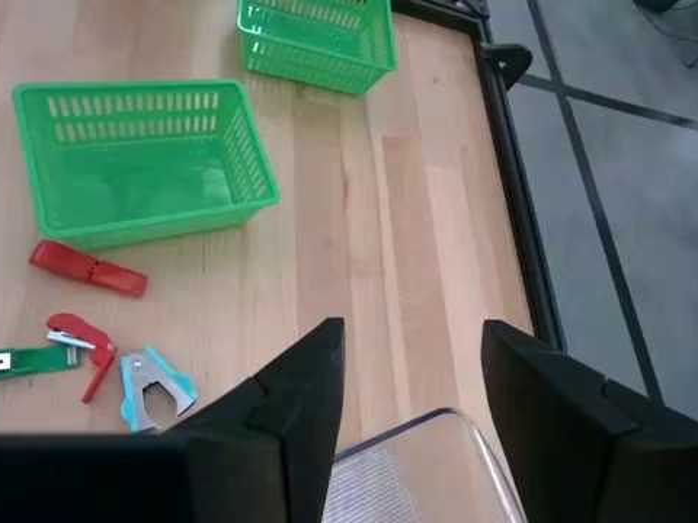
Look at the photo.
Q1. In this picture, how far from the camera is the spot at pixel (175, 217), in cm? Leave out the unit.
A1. 32.9

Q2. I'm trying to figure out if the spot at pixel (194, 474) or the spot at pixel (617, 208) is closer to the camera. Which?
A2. spot at pixel (194, 474)

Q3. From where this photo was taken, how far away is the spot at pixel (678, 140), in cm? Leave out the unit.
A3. 234.3

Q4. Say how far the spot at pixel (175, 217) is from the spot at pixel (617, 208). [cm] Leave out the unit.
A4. 208.6

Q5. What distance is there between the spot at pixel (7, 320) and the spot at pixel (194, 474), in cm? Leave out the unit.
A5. 34.8

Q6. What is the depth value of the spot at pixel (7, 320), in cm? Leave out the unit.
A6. 31.4

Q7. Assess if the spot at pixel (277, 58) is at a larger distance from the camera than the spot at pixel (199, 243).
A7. yes

